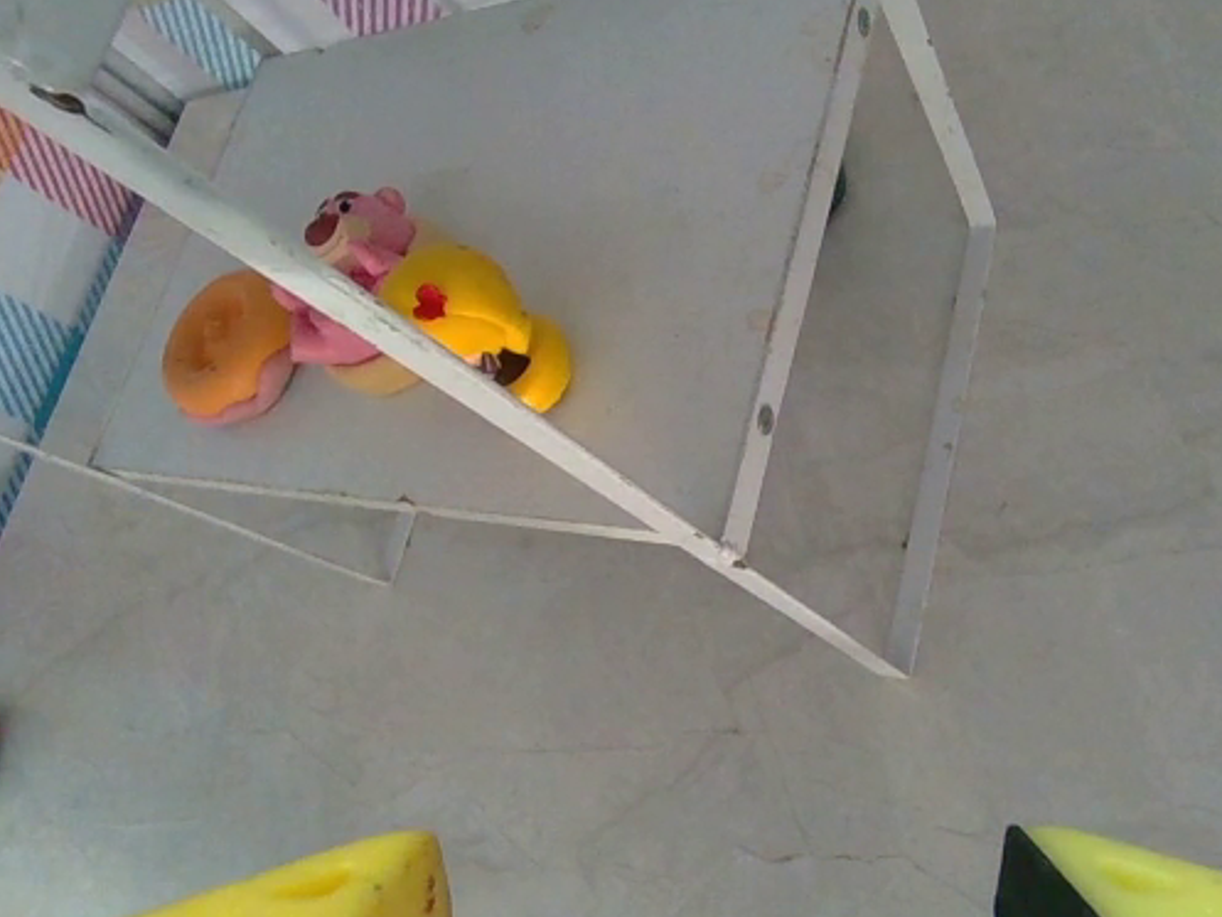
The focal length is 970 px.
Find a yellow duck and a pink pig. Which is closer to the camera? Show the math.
Yellow duck: pixel (448, 288), depth ≈ 24.1 cm
Pink pig: pixel (360, 229), depth ≈ 29.1 cm
Compare the depths: 24.1 < 29.1
Closer: yellow duck
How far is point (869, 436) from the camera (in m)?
0.41
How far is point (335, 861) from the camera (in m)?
0.08
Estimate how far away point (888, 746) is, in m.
0.37
